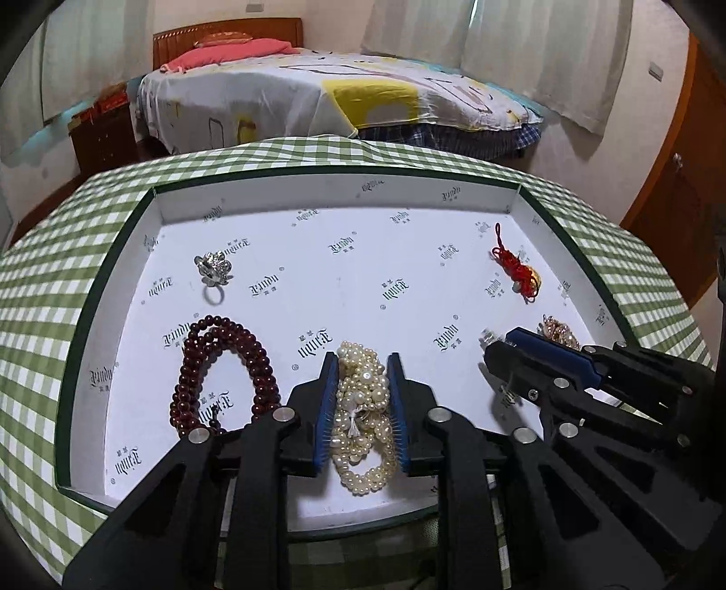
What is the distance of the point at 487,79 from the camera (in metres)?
1.11

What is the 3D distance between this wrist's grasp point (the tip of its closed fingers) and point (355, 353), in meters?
0.01

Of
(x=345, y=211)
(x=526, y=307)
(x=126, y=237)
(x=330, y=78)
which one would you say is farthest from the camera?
(x=330, y=78)

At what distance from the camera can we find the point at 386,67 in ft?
2.49

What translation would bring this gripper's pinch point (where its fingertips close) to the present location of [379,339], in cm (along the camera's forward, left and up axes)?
(1.3, -0.8, 1.1)

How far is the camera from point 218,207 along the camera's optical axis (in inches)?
7.42

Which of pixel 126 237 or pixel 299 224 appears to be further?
pixel 299 224

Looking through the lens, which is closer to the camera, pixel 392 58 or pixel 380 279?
pixel 380 279

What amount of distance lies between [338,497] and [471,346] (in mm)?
104

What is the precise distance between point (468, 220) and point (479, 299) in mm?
91

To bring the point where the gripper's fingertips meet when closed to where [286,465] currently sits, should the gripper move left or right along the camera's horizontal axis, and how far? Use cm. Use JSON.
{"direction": "left", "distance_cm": 2.1}

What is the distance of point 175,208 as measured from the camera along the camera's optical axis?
17.7 centimetres

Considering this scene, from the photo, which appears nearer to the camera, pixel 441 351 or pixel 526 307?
pixel 441 351

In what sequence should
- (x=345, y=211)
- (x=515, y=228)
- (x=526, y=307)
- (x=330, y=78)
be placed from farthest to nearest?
(x=330, y=78) → (x=515, y=228) → (x=345, y=211) → (x=526, y=307)

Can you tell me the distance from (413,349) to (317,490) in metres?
0.08

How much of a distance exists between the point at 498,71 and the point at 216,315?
1724 millimetres

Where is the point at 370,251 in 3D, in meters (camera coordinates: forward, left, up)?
(0.185, -0.004, 0.027)

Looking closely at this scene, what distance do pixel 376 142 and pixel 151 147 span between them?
2.00m

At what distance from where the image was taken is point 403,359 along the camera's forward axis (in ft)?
0.45

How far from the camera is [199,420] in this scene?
3.93 inches

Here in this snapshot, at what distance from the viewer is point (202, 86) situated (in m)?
0.52

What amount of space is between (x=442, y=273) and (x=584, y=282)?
0.12 meters

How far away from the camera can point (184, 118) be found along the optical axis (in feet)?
2.21

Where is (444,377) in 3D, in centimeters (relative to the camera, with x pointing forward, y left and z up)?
(13.4, -4.1, -4.3)

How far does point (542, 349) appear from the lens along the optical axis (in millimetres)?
110

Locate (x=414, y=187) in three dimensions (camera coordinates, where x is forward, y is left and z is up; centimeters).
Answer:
(21.6, -4.2, 8.6)

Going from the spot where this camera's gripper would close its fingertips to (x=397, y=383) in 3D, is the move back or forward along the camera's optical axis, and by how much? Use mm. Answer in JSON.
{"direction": "back", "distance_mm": 34}
